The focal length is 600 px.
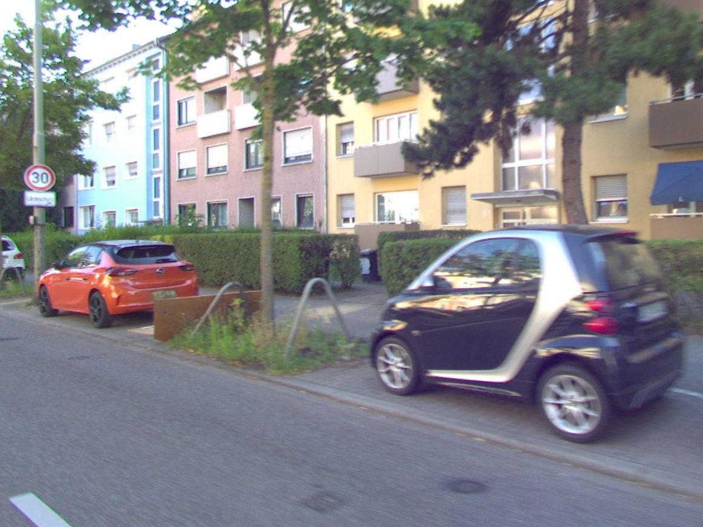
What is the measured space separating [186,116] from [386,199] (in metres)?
16.1

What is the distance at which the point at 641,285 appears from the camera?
4436 millimetres

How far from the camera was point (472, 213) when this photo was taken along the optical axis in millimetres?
19165

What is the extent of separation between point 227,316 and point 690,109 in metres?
11.4

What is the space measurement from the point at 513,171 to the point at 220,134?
16.2m

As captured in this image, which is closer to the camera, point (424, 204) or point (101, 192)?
point (424, 204)

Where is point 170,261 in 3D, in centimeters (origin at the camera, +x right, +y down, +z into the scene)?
(-316, -5, 1103)

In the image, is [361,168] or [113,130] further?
[113,130]

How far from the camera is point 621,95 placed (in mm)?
8236

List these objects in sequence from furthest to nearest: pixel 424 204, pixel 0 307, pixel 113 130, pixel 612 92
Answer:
pixel 113 130, pixel 424 204, pixel 0 307, pixel 612 92

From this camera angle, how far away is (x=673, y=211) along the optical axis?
1468 centimetres

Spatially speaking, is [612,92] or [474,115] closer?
[612,92]

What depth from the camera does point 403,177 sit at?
840 inches

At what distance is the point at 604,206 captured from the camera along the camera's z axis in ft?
52.8

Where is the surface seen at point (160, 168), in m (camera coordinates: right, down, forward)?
(-10.84, -5.34, 35.54)

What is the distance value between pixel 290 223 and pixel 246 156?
4735 mm

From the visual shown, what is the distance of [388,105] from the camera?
2169cm

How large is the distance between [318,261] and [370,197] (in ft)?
29.4

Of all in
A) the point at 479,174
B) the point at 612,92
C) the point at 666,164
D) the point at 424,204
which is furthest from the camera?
the point at 424,204

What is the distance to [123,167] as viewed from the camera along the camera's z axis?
38301 millimetres

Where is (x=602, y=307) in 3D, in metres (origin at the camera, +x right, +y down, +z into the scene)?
(1.79, 0.31, 4.17)

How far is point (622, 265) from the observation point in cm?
434

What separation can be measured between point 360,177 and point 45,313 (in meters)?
11.9
